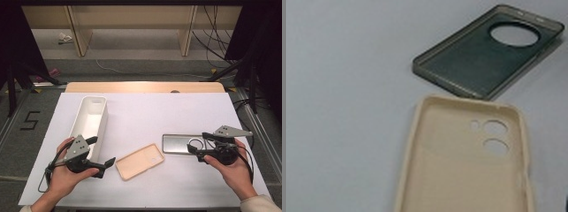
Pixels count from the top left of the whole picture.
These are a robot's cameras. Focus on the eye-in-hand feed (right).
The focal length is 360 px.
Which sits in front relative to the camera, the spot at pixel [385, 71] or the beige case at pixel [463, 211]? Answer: The beige case at pixel [463, 211].
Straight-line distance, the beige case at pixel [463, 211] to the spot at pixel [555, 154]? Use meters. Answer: 0.094 m.
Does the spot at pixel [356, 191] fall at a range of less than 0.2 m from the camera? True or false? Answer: False.
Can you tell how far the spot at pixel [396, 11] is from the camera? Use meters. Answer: 0.447 m.
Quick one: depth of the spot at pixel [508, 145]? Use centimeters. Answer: 29.1 cm.
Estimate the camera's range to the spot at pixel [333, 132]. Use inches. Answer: 10.9 in.
